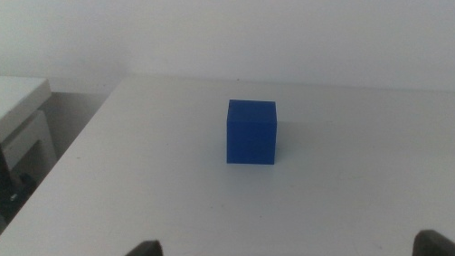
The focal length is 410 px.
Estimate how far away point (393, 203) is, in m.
0.40
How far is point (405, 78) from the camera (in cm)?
63.0
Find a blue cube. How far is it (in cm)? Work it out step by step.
Location: (252, 118)
Edges: (250, 163), (252, 100)
Size in the image = √((252 − 250)² + (163 − 100)²) = 63 px
Physical size ≈ 6.9 cm
Depth = focal length × physical size ÷ size in the image = 410 × 6.9 ÷ 63 = 44.9 cm
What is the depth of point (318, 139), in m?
0.49
